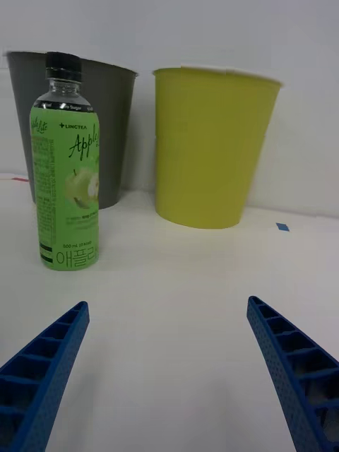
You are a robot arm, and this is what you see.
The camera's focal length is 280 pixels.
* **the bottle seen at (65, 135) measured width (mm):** 59
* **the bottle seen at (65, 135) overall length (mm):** 204
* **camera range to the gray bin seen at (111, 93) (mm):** 409
